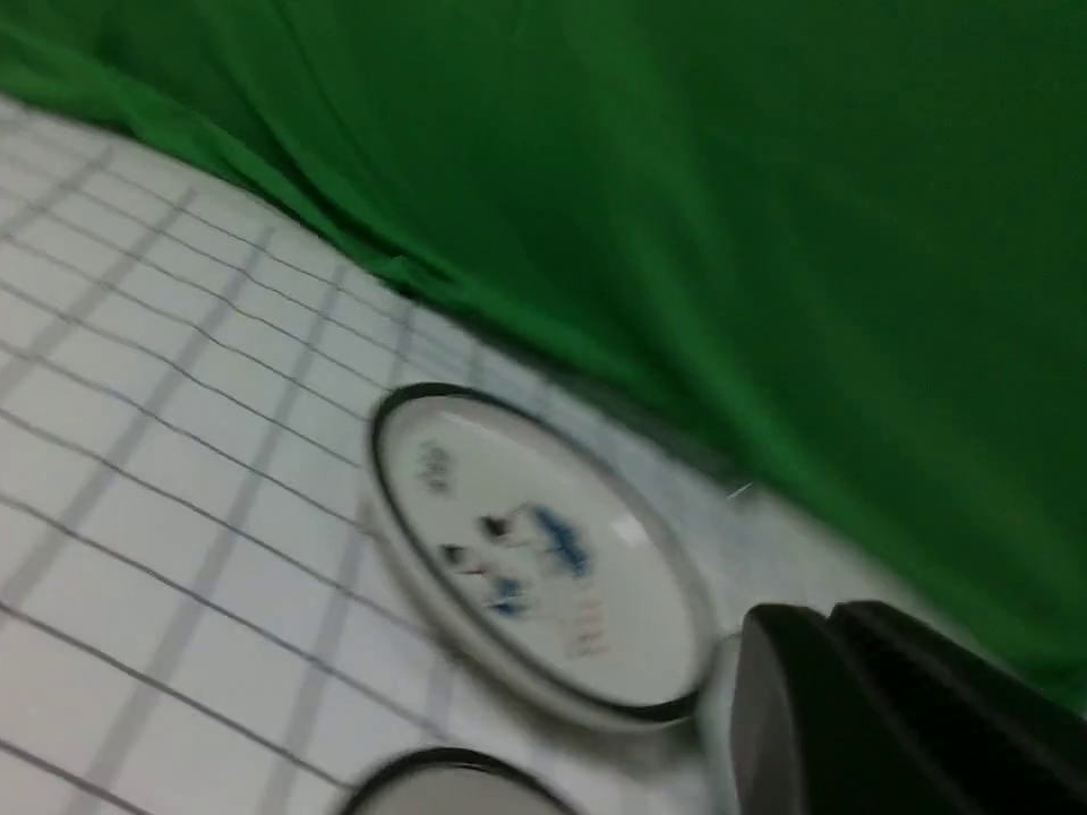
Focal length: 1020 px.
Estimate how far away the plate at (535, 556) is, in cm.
41.1
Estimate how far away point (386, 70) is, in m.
0.59
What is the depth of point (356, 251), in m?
0.61
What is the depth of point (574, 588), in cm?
44.2
